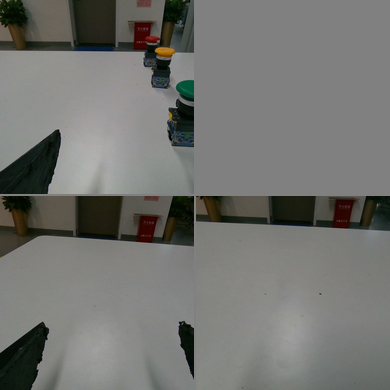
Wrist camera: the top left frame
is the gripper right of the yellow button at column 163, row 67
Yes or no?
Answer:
No
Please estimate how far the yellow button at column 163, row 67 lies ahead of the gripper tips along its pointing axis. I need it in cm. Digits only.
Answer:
23.1
